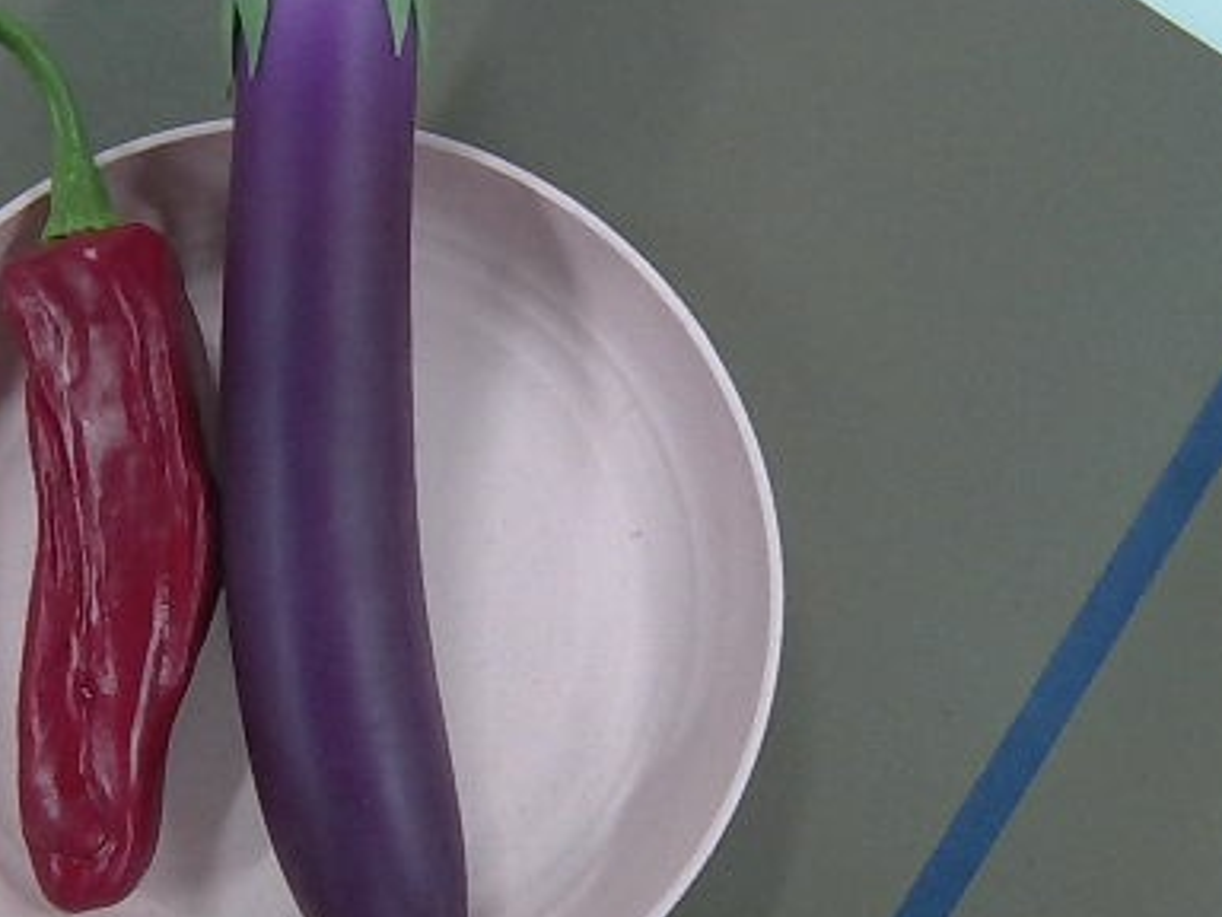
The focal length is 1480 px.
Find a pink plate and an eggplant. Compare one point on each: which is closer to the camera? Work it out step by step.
Pink plate: at (599, 536), depth ≈ 32.2 cm
Eggplant: at (323, 593), depth ≈ 27.8 cm
Compare the depths: 27.8 < 32.2
Closer to the camera: eggplant
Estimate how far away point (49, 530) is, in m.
0.290
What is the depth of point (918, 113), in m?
0.344
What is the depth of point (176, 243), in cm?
31.5
